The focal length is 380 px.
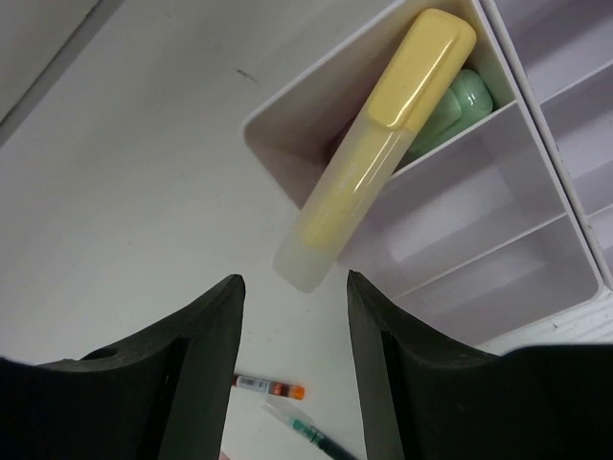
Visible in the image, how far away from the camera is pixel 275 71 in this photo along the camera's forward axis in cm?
28.0

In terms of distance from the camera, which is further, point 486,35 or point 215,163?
point 215,163

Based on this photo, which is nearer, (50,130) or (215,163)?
(215,163)

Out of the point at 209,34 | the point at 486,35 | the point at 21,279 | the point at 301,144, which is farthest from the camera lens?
the point at 21,279

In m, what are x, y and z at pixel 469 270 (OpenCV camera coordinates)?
(0.109, 0.026, 0.255)

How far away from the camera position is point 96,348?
1.236 ft

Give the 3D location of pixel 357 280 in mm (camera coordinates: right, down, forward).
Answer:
(17, 16, 131)

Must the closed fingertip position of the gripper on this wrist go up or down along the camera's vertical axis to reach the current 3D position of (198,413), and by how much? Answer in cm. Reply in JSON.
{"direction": "down", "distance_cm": 2.3}

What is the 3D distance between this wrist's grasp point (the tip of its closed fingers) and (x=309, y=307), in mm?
155

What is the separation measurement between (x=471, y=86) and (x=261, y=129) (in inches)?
3.51

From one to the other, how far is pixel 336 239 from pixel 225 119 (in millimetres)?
187

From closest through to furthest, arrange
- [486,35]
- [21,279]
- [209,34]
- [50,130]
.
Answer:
1. [486,35]
2. [209,34]
3. [50,130]
4. [21,279]

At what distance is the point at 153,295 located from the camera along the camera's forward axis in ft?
1.13

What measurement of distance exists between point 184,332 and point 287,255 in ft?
0.26

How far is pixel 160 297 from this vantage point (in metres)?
0.34

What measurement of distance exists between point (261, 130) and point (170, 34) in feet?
0.69

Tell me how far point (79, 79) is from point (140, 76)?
66 mm

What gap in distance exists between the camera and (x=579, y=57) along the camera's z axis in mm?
220

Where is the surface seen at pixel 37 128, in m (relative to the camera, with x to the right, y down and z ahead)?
(-0.260, -0.100, 0.360)

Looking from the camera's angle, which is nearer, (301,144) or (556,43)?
(301,144)

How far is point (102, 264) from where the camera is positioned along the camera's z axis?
1.176 feet

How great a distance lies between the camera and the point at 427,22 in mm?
131

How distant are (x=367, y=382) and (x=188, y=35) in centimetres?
30.0

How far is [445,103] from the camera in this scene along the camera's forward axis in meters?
0.16

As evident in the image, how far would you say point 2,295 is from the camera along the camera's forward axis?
409 mm

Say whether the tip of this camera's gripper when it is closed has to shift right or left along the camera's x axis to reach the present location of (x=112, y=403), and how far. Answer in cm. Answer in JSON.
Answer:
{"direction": "left", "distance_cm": 2.2}

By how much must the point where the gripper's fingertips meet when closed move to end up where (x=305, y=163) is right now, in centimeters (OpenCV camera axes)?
(0.3, -5.7, 5.5)
